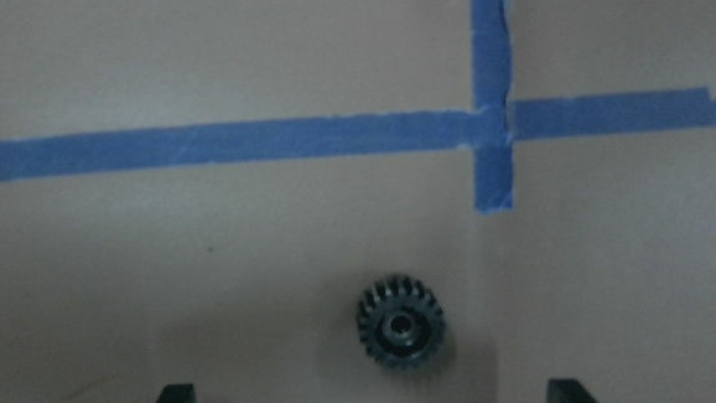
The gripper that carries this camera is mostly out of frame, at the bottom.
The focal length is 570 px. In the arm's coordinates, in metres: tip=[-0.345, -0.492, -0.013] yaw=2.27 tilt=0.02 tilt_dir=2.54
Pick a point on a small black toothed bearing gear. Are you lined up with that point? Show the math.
Small black toothed bearing gear: at (400, 314)
Spot straight below the gripper: (367, 393)
Gap right in the image ~ 0.008 m
Gap up in the image ~ 0.028 m
Image right, in the arm's axes = (cos(yaw), sin(yaw)) = (cos(2.27), sin(2.27)) = (-0.644, 0.765)
Image up, in the arm's axes = (-sin(yaw), cos(yaw)) = (-0.765, -0.644)
Move = gap right * image right + gap up * image up = 0.008 * (-0.644, 0.765) + 0.028 * (-0.765, -0.644) = (-0.027, -0.012) m
Target = tip + move = (-0.345, -0.492) + (-0.027, -0.012) = (-0.372, -0.504) m
Distance to move = sqrt((-0.027)**2 + (-0.012)**2) = 0.030 m
Lined up (within 0.02 m)? 0.030 >= 0.02, so no
